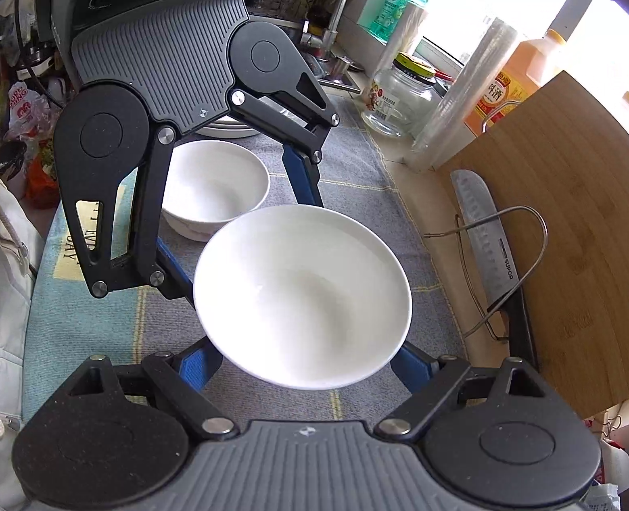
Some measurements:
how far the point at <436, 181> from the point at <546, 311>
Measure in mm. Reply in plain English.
The 3D distance between the point at <436, 181> and the point at <546, 311> comes to 310 mm.
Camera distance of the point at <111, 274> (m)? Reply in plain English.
Along the camera's viewing axis, the point at <111, 274> is 0.108 m out.
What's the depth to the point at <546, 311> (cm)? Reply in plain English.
The point at <546, 311> sits 23.4 cm from the camera.
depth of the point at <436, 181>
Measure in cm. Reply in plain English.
Along the camera's viewing axis, the point at <436, 181> is 48.2 cm out.
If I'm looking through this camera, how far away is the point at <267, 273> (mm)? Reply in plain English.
The point at <267, 273> sits 165 mm from the camera.
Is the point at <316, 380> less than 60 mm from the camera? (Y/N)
N
